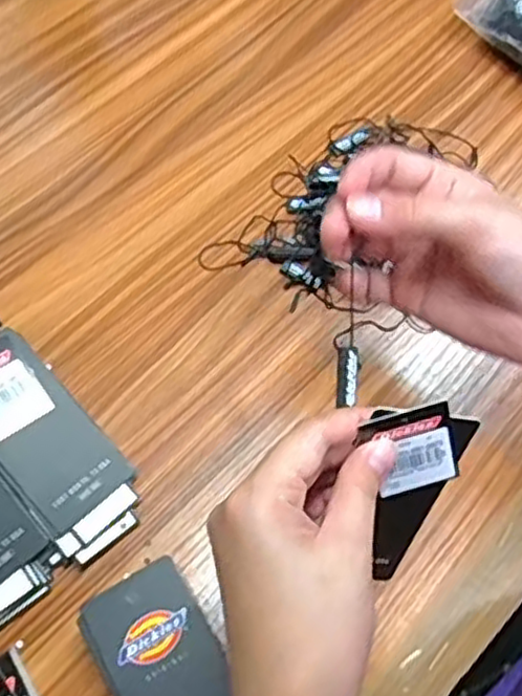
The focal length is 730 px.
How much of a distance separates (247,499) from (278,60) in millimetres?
363

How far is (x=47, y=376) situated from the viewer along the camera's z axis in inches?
16.52

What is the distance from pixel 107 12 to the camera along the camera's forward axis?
55.2 cm

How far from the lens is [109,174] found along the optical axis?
48.5cm

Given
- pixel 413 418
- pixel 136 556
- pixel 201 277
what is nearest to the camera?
pixel 413 418

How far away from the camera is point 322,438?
284 mm

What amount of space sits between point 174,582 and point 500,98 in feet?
1.304

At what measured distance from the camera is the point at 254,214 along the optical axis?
47.7 cm

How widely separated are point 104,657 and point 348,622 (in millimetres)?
154

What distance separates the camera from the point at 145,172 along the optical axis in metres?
0.487

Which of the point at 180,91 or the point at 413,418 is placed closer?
the point at 413,418

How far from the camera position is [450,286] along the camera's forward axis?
1.069 feet

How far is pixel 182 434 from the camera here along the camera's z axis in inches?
16.64

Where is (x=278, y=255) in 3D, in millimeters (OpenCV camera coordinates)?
(11, -59, 463)

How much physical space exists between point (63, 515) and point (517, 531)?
0.805 ft

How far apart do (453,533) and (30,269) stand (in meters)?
0.295

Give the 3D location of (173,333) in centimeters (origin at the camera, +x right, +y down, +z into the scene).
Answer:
(-5.3, -0.9, 44.7)

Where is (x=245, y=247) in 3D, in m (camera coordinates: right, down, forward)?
(-0.010, -0.064, 0.468)

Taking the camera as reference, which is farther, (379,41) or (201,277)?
(379,41)

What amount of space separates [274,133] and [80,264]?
6.20 inches

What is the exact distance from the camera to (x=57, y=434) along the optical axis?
0.405m

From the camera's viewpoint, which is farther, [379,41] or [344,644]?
[379,41]

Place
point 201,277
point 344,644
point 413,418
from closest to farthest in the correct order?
point 344,644 < point 413,418 < point 201,277
